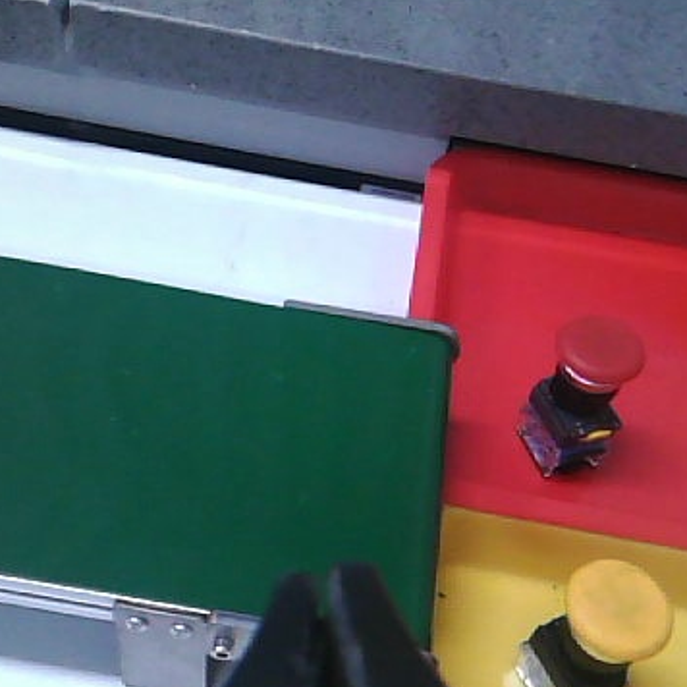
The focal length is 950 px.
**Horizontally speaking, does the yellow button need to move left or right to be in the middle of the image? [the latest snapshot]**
Left

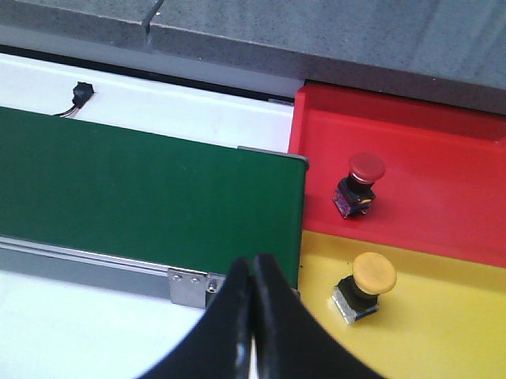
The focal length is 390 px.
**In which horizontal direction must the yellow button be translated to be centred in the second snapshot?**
Left

